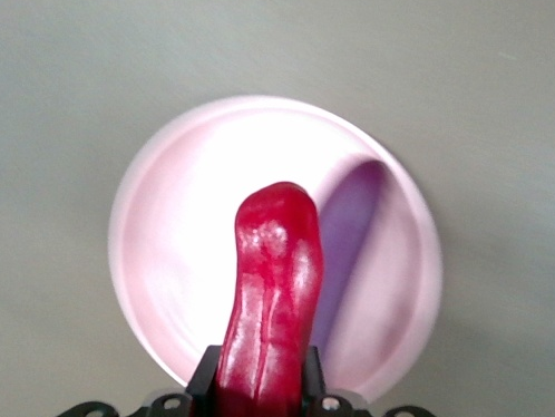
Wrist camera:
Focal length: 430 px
The distance of the chili at (x=269, y=309) from the surface at (x=322, y=312) is about 13.5 cm.
Measured in 3D, the distance from the pink plate at (x=151, y=243) to the eggplant at (x=358, y=231) is 13.8 cm.
Going straight from the surface at (x=101, y=202) to the surface at (x=110, y=182) covers 1.6 cm.
